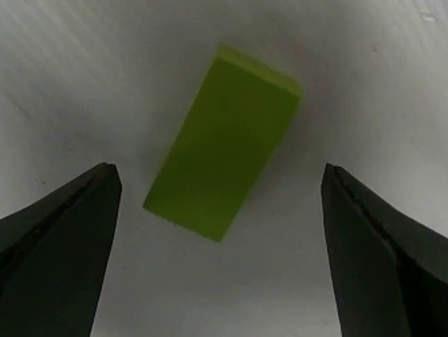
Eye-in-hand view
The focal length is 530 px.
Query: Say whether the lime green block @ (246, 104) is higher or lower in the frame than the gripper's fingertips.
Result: higher
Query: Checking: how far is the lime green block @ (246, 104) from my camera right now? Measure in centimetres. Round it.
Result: about 13 cm
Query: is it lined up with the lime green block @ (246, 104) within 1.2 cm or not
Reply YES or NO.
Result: NO
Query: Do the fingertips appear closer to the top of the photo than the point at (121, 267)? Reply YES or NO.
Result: YES
